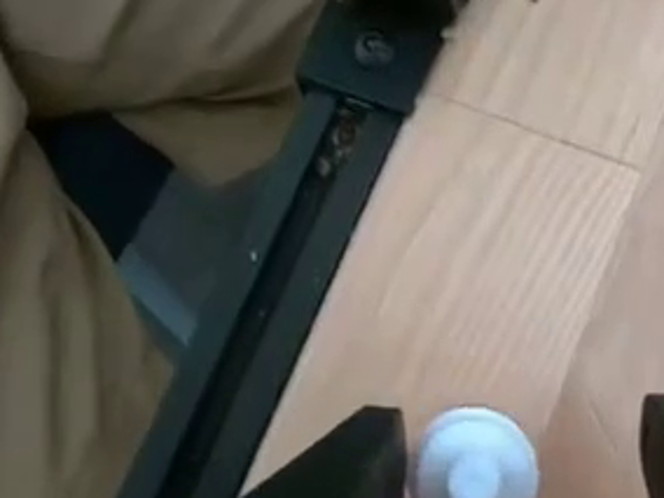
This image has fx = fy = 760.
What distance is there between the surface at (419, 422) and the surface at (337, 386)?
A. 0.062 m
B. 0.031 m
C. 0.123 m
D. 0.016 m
D

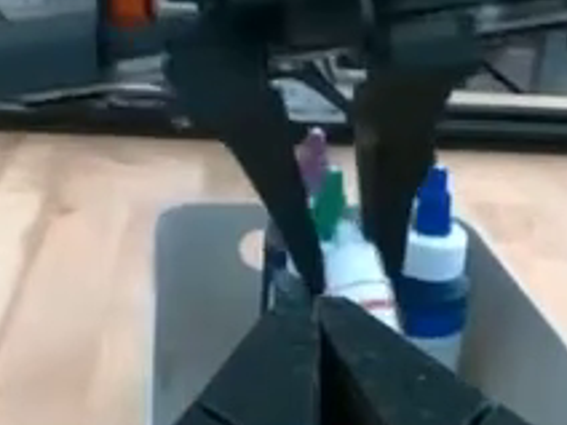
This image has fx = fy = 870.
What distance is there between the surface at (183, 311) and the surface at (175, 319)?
0.005 m.

